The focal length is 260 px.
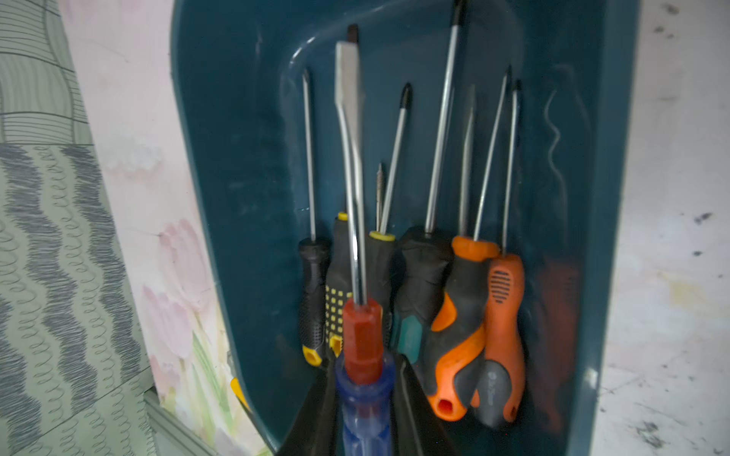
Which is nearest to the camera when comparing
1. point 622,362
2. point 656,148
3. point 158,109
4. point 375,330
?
point 375,330

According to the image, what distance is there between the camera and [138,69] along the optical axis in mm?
242

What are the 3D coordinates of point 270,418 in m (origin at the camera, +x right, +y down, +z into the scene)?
(-0.057, 0.113, 0.159)

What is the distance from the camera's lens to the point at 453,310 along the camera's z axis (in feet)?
0.383

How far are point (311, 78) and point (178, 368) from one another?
1.327 feet

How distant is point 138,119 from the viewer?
10.31 inches

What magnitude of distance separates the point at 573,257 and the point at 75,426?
61.8cm

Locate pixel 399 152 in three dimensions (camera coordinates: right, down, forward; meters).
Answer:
(0.021, -0.036, 0.141)

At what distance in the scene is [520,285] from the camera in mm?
113

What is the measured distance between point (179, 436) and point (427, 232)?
53.1 cm

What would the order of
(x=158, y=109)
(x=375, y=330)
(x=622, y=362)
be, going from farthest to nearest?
(x=158, y=109)
(x=622, y=362)
(x=375, y=330)

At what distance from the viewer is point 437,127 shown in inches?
5.17

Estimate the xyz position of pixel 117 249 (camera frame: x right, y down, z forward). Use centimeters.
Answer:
(-37.5, 3.8, 39.2)

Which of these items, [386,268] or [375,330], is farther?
[386,268]

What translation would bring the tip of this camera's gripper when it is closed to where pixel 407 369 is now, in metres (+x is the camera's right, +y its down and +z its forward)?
(0.014, -0.006, -0.012)

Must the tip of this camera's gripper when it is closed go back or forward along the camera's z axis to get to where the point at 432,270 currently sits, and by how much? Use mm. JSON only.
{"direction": "forward", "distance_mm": 31}

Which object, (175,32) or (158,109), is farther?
(158,109)

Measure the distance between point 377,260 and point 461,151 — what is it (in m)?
0.067

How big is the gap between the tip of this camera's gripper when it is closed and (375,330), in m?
0.028

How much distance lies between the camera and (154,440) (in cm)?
46.2

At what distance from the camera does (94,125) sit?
30.6cm

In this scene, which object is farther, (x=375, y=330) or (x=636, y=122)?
(x=636, y=122)

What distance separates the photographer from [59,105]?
1.063ft

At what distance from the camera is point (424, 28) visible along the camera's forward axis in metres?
0.123

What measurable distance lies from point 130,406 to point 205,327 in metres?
0.305

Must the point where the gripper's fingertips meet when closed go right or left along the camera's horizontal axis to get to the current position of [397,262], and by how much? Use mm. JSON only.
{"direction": "right", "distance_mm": 19}

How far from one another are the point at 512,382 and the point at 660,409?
2.80 inches
